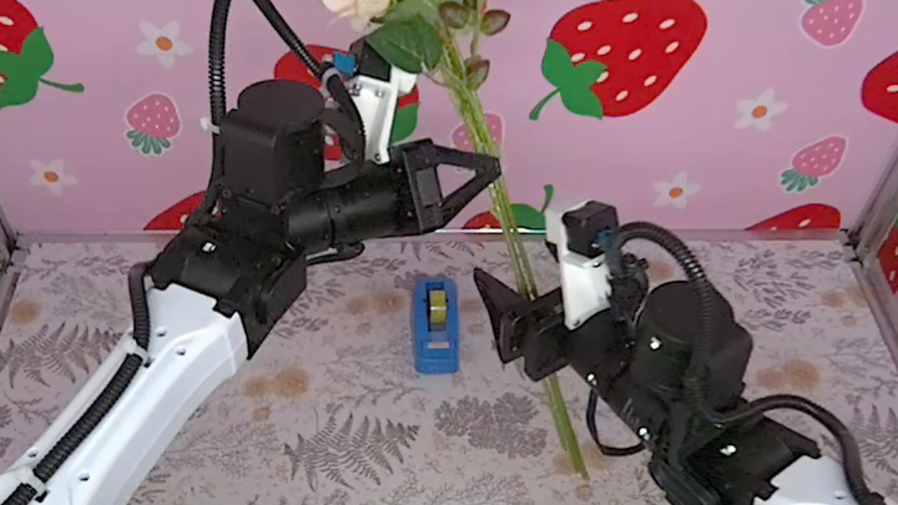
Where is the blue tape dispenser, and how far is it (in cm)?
(438, 302), 108.5 cm
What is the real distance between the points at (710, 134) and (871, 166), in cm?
22.6
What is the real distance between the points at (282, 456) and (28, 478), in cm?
55.7
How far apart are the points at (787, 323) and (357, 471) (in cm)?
58.1
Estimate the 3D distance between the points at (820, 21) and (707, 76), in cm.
13.1
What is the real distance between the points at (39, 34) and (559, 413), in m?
0.725
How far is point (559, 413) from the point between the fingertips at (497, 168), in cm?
22.4
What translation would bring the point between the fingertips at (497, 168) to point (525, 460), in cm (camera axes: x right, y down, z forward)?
6.9, 27.4, 30.3
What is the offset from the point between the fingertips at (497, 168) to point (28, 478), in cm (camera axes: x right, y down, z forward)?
-27.2, 20.1, -24.4
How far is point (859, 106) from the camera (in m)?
1.127
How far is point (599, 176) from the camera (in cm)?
119.8
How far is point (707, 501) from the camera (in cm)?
59.0
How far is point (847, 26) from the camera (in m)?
1.040
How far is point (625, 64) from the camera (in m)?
1.070
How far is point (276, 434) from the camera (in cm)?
103.9
